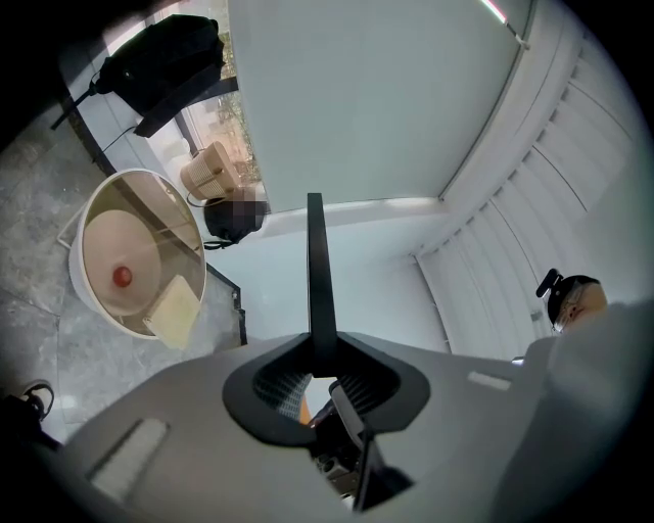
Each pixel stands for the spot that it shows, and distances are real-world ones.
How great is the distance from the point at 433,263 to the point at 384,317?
1.180 meters

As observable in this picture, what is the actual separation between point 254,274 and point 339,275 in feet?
3.505

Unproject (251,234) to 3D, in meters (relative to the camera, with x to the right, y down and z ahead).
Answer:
(-0.567, -0.195, 1.092)

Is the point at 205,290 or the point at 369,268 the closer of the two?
the point at 205,290

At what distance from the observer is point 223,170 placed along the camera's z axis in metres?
0.615

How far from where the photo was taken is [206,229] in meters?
0.846

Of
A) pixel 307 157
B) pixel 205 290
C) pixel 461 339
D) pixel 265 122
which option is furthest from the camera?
pixel 461 339

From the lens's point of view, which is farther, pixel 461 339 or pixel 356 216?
pixel 461 339

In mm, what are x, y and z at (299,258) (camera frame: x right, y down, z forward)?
(-267, -12, 1505)

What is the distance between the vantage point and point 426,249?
6.720 feet

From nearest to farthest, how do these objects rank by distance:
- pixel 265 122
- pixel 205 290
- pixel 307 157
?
pixel 265 122 < pixel 307 157 < pixel 205 290

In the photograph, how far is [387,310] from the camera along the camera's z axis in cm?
189.4

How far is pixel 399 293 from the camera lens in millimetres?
2004

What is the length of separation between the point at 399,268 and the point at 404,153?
163.3 centimetres

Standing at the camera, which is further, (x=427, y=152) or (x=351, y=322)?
(x=351, y=322)

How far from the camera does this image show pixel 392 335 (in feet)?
5.760

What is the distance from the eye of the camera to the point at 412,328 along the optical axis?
5.920 feet

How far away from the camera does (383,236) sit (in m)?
1.510

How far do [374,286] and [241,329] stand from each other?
182.1 cm

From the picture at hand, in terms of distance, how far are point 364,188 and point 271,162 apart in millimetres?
732

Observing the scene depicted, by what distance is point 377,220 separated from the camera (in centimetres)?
123.3

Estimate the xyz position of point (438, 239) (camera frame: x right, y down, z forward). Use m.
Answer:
(1.501, -0.278, 1.796)

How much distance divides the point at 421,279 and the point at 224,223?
98.03 inches
